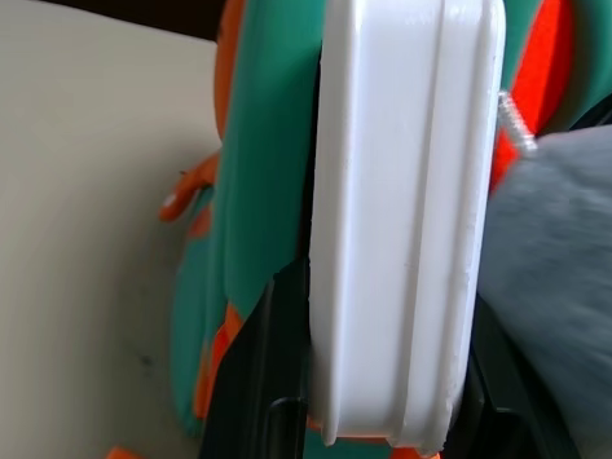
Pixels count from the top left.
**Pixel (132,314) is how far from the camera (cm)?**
31.5

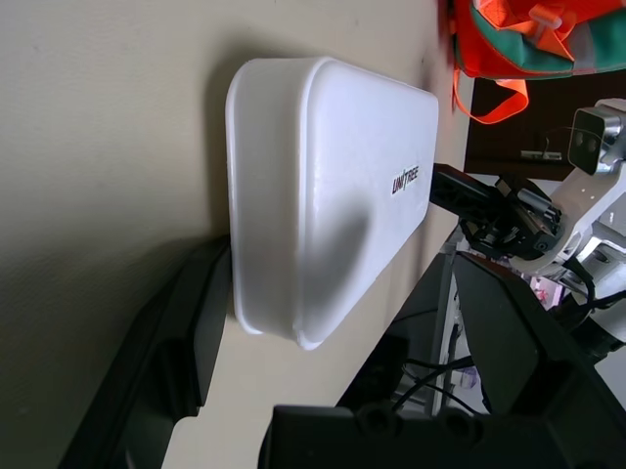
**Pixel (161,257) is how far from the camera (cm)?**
10.8

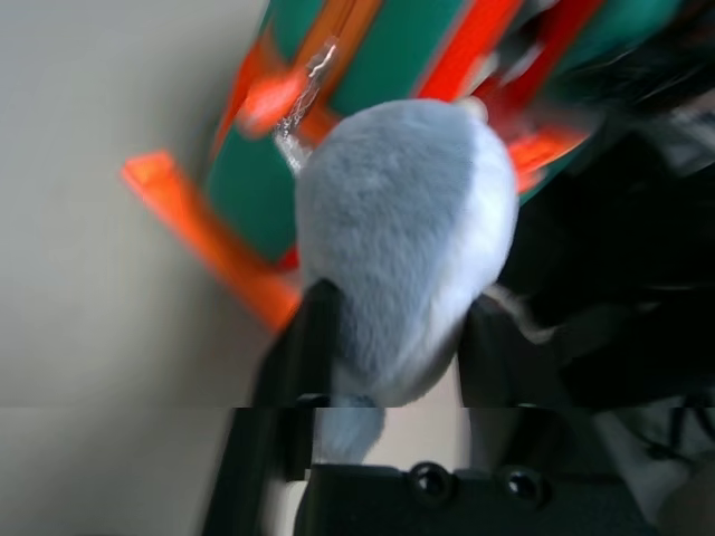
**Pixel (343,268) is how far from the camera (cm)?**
11.5

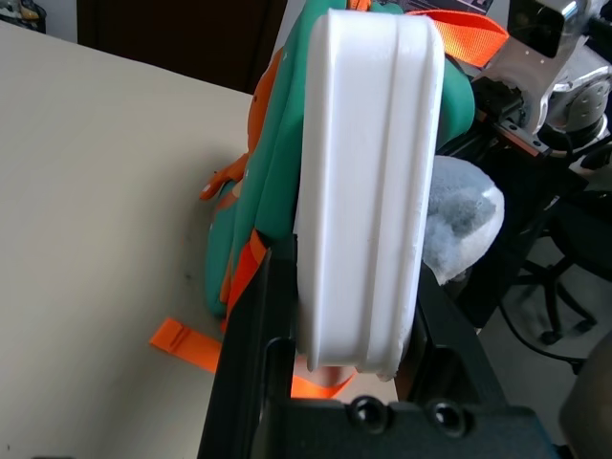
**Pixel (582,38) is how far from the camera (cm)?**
24.3

